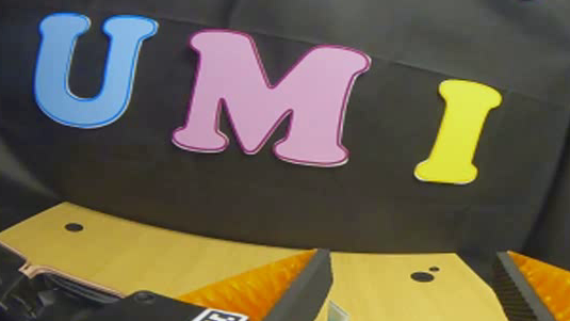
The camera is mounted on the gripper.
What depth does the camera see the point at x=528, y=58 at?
around 615 mm
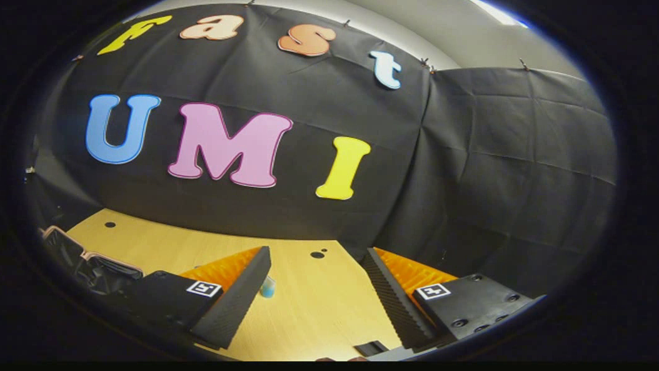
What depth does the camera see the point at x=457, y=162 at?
around 811 mm
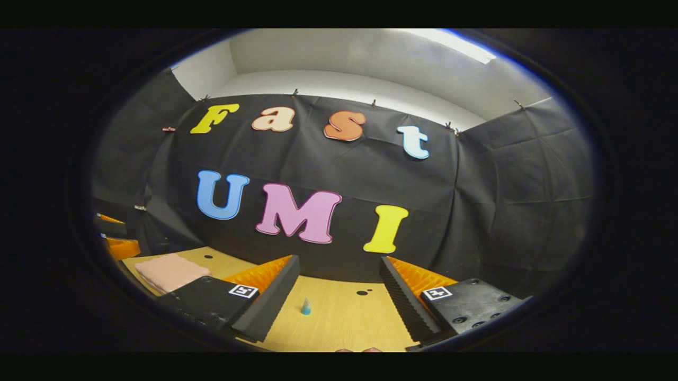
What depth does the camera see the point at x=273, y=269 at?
around 111 mm
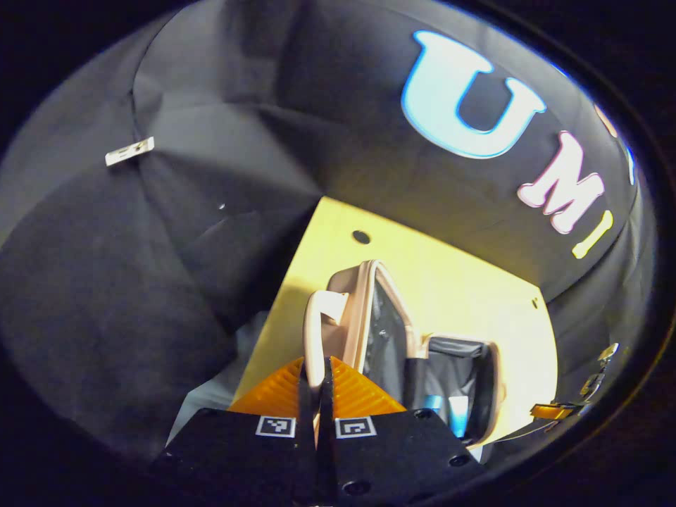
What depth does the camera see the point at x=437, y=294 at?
around 537 mm
